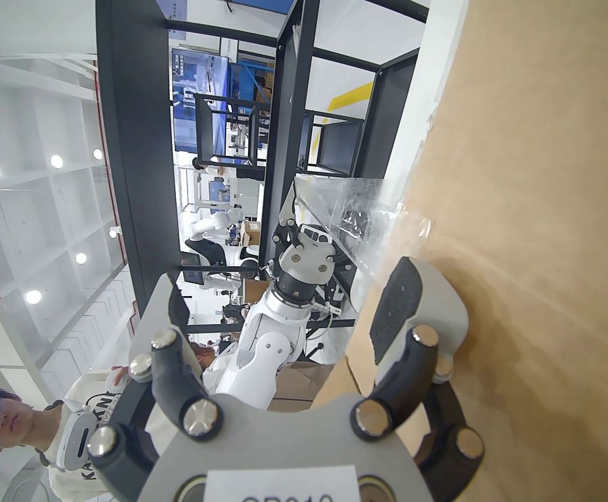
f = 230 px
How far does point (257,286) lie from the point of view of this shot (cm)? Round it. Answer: About 62 centimeters from the camera.
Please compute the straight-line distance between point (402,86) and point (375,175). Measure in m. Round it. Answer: I'd say 0.25 meters.
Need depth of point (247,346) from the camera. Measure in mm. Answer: That's 350 millimeters.
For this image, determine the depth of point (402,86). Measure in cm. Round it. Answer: 61 centimeters, roughly.
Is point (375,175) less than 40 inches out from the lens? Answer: Yes
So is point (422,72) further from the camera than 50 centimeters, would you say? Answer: No
